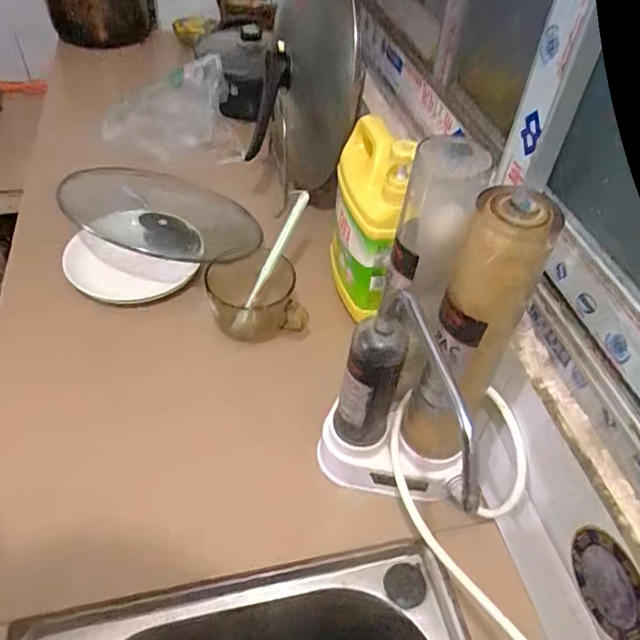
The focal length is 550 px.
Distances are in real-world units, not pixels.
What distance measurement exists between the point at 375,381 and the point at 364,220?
0.676 ft

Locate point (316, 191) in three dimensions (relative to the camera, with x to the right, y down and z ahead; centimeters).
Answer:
(-0.5, -19.2, 82.9)

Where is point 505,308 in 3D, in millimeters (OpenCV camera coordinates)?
(127, -8, 379)

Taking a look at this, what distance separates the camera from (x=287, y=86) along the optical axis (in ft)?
2.500

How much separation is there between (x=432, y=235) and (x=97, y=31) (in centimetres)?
131.6

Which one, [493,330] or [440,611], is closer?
[493,330]

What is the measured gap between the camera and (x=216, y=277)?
2.297ft

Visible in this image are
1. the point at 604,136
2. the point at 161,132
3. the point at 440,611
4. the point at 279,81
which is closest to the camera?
the point at 604,136

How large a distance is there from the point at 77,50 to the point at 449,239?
4.499 feet

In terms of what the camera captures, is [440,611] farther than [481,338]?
Yes

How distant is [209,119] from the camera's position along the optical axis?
3.402 feet

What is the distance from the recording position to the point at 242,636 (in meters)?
0.594

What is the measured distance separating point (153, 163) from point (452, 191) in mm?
578

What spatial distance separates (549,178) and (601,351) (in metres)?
0.148

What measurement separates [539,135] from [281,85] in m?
0.422

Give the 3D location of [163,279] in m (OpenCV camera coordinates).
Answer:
(-0.213, -0.055, 0.757)

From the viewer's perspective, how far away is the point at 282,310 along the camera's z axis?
0.653 metres

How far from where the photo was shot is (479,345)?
403 mm

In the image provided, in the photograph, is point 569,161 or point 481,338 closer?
point 481,338

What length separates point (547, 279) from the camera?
1.603 feet

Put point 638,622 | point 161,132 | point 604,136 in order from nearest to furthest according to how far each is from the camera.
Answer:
point 638,622, point 604,136, point 161,132

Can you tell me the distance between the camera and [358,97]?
761 mm

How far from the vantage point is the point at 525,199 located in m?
0.352
